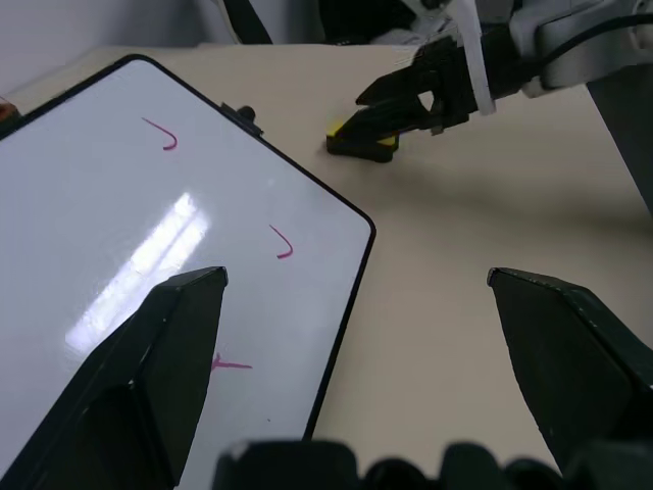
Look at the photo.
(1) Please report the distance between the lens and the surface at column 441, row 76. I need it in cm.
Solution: 29.9
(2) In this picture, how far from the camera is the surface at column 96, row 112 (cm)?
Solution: 21.9
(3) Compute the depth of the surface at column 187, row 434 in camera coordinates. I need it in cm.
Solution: 7.5
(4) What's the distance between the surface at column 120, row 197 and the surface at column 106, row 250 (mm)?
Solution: 33
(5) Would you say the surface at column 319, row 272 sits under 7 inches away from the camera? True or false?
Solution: false
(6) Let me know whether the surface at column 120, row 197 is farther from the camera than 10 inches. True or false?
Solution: false
